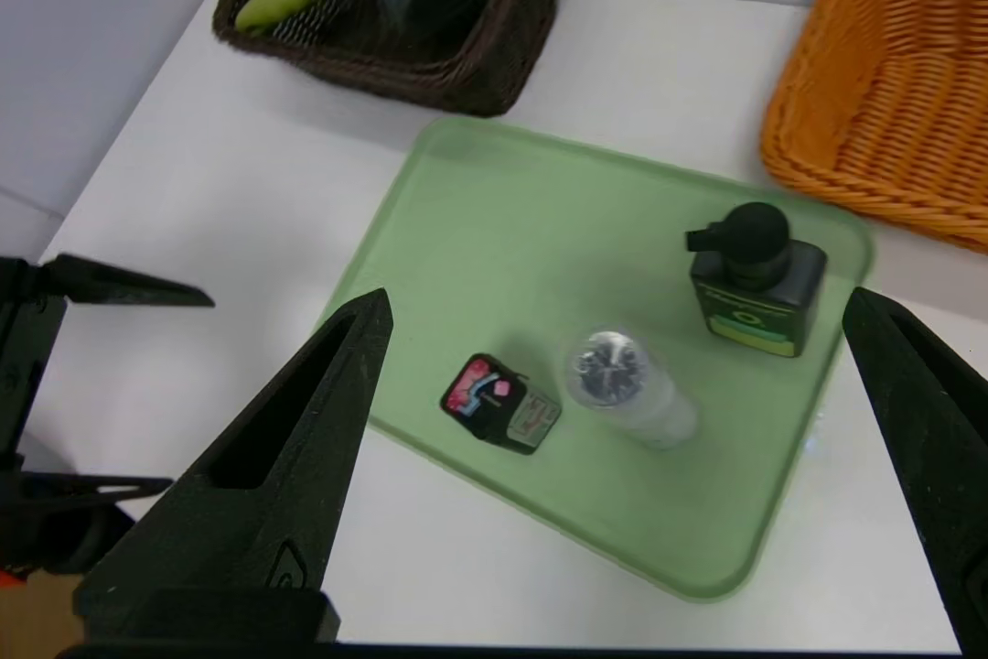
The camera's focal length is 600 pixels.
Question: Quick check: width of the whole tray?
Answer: Close to 27.0 centimetres.

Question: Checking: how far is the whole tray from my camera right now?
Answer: The whole tray sits about 46.5 centimetres away.

